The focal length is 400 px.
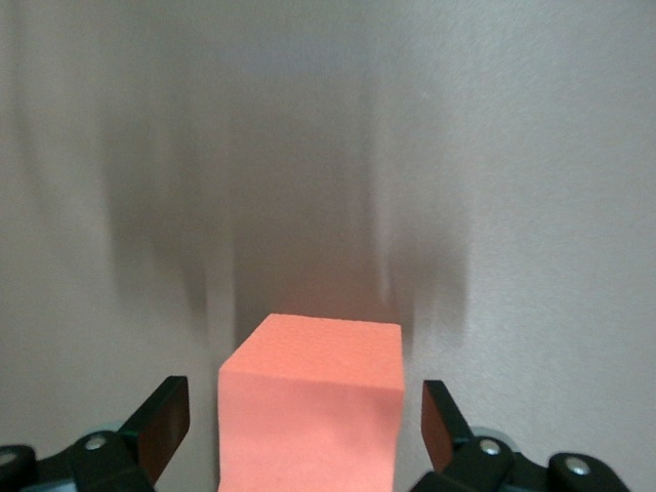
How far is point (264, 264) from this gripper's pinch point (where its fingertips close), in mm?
61

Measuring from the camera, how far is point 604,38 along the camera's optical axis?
14.7cm

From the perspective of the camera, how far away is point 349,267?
173 millimetres

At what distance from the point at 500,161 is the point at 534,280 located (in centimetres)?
5.1

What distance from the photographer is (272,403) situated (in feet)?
0.392

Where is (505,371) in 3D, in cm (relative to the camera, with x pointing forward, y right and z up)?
(17.0, 7.5, -5.2)

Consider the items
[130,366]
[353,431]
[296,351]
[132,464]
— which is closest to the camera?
[132,464]

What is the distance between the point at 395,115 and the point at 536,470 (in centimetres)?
13.0

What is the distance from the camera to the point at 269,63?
16.6 cm

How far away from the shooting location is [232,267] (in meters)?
0.181

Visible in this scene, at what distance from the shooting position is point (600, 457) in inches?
6.62

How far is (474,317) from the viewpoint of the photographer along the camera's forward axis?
0.169 metres

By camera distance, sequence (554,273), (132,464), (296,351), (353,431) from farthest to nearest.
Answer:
(554,273)
(296,351)
(353,431)
(132,464)

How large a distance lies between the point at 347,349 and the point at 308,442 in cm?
3.5

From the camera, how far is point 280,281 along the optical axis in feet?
0.586

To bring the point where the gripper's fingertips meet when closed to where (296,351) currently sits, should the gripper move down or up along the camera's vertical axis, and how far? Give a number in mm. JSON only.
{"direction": "up", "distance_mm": 27}

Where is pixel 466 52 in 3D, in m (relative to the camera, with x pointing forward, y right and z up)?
(0.154, 0.053, 0.077)

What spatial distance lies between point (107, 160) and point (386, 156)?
128mm

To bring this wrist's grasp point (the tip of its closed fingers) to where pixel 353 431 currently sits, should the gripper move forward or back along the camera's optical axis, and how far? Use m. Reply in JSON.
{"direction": "back", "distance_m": 0.047}

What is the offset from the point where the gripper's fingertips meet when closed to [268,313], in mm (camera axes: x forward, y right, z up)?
(17, -19, 34)

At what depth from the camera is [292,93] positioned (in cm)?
16.6

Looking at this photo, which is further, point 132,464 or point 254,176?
point 254,176

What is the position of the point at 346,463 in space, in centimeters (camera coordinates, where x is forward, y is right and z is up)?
(11.9, 0.5, -6.4)

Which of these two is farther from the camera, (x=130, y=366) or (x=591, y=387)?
(x=130, y=366)

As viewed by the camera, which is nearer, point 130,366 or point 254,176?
point 254,176

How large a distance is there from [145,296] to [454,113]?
0.162 m

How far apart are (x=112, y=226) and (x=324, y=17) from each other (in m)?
0.133
